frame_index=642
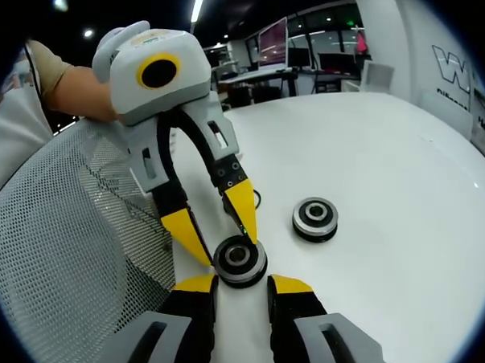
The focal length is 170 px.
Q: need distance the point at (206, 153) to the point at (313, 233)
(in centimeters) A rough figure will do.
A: approximately 11 centimetres
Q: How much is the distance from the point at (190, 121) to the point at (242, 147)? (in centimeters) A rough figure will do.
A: approximately 18 centimetres
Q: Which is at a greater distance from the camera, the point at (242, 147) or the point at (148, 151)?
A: the point at (242, 147)
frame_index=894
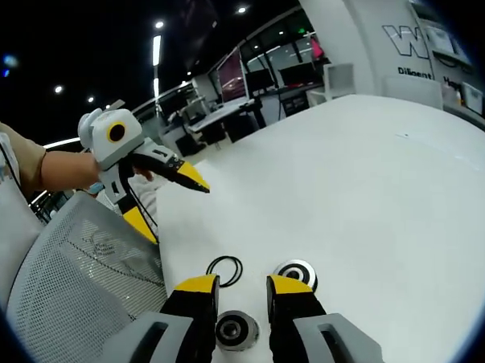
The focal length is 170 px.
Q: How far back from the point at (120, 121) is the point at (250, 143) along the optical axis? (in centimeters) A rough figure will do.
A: approximately 37 centimetres
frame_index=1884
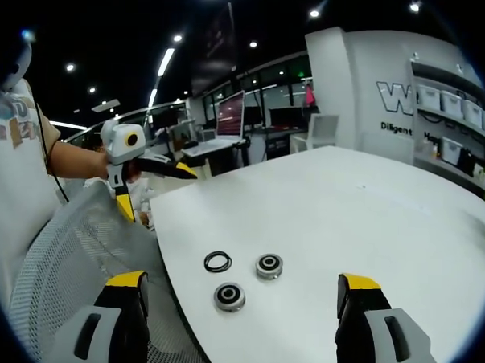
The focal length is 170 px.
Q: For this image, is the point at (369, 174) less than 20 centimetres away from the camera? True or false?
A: false
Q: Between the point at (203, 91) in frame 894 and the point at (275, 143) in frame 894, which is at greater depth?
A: the point at (203, 91) in frame 894
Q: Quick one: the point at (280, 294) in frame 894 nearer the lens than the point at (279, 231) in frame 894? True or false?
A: true
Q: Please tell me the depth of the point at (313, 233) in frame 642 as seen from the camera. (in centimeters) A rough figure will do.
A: approximately 13 centimetres
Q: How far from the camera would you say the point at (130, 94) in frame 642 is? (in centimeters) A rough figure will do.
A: approximately 8 centimetres
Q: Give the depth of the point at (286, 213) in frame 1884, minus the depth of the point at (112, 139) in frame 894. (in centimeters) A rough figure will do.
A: 22 centimetres
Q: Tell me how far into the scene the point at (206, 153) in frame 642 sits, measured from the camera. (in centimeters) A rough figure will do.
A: approximately 13 centimetres
